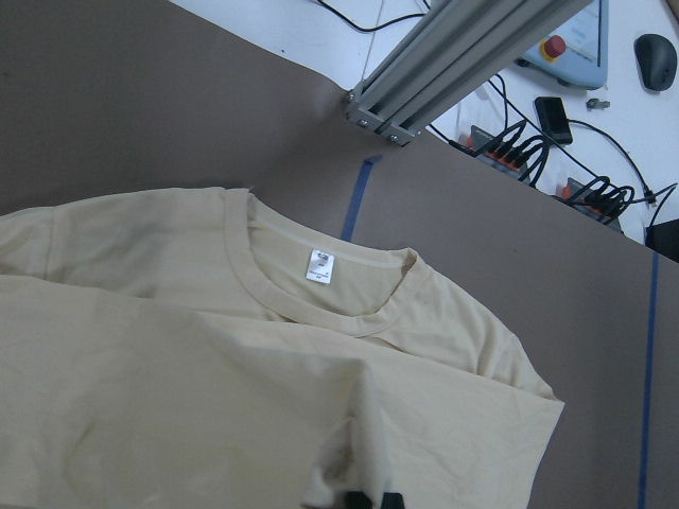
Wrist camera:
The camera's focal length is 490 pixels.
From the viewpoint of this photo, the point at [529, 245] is 20.5 in away.
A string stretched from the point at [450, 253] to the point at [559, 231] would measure 6.1 in.
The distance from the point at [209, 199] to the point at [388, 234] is 6.4 in.
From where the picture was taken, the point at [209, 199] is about 14.7 in away.
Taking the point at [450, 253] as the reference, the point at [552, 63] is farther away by 10.5 in.
